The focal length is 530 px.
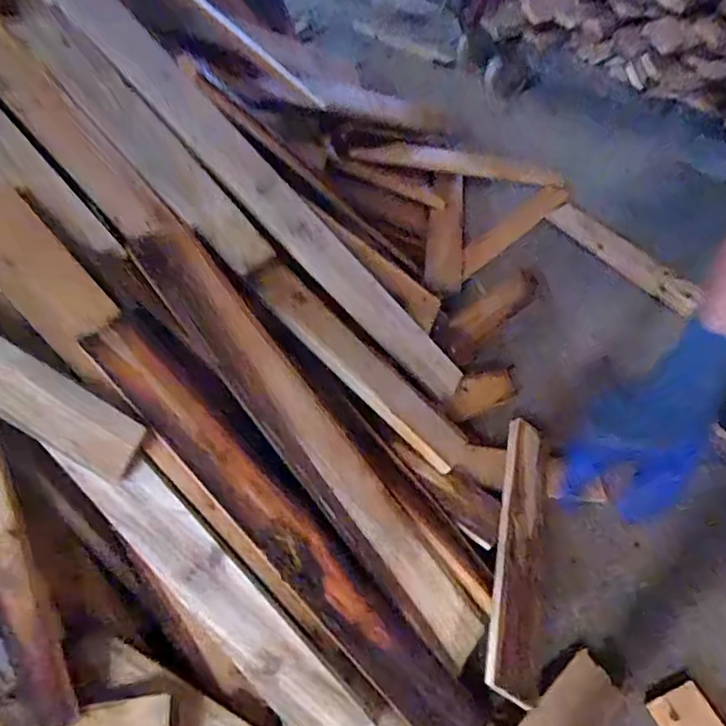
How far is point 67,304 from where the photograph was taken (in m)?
0.453

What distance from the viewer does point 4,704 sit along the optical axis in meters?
0.403

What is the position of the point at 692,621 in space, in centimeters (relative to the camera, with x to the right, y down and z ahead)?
(34.7, 27.1, 54.4)

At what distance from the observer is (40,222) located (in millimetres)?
469

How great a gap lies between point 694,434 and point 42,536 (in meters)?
0.758

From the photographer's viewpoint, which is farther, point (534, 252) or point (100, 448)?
point (534, 252)

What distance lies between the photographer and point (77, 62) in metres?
0.534

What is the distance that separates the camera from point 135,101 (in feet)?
1.829

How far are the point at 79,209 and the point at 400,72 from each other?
138.2 cm

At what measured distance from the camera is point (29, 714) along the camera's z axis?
0.405 m

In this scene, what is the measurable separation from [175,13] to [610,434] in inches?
33.17

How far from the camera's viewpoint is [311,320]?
0.600 m

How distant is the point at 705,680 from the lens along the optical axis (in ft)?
1.644

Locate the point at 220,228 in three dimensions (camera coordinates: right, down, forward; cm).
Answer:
(-15.0, -14.1, 55.7)

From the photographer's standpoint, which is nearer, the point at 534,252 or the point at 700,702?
the point at 700,702

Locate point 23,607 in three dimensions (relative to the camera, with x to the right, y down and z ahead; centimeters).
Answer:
(-26.5, 19.0, 41.7)

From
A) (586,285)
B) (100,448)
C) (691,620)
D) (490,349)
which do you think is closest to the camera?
(100,448)

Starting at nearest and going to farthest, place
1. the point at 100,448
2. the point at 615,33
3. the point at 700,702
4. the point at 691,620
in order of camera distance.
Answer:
the point at 100,448 → the point at 700,702 → the point at 691,620 → the point at 615,33

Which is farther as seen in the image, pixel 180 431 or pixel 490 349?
pixel 490 349

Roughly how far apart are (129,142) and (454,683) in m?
0.608

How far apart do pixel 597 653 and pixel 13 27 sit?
813 millimetres

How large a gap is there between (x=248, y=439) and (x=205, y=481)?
49 mm

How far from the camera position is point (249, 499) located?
445 millimetres
